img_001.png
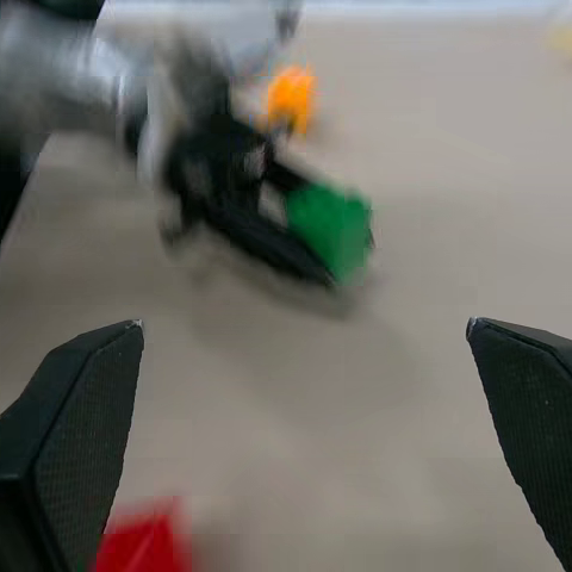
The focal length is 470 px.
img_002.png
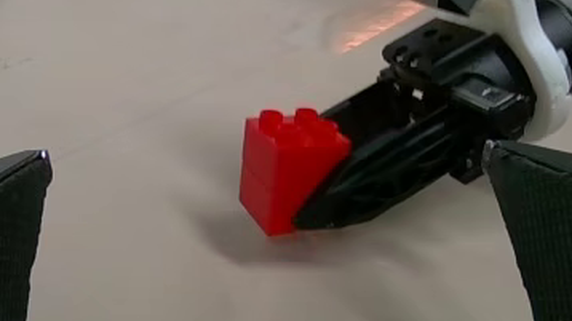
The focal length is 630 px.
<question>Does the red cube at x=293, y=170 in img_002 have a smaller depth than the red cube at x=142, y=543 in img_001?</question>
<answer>Nope.</answer>
